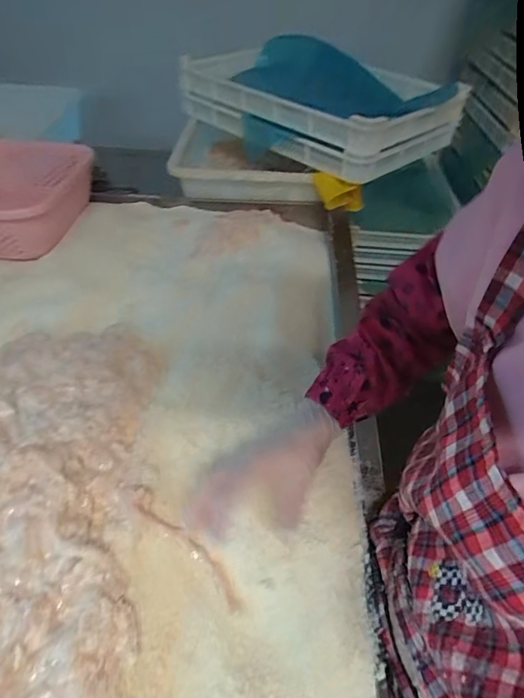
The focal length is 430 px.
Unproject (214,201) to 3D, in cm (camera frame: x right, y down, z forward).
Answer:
(-10.3, -32.4, 93.8)

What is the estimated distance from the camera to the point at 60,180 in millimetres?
950

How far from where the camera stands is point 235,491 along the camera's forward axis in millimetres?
391

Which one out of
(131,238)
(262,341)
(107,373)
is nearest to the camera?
(107,373)

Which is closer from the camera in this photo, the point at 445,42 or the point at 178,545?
the point at 178,545

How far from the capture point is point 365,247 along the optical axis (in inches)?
49.47

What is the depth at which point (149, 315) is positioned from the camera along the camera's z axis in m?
0.640

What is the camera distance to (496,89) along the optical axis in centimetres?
124.1

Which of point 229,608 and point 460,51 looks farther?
point 460,51

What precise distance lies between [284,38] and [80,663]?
1.331 metres

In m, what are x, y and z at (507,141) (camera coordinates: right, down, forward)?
(0.678, -0.574, 1.183)

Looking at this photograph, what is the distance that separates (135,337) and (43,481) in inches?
9.29

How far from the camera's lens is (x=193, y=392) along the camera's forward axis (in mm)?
542

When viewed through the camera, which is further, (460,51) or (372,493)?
(460,51)

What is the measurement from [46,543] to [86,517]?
0.039m

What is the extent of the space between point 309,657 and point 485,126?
139.5 centimetres

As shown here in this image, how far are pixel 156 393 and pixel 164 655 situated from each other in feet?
0.876

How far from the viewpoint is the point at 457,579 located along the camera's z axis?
0.954 feet

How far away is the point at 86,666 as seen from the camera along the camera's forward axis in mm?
336

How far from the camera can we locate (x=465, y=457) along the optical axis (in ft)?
0.773

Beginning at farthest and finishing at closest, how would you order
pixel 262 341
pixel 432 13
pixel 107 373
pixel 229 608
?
pixel 432 13, pixel 262 341, pixel 107 373, pixel 229 608

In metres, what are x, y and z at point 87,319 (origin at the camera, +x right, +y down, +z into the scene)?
(-0.259, -0.044, 0.637)

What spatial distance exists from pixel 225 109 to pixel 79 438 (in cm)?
84.1
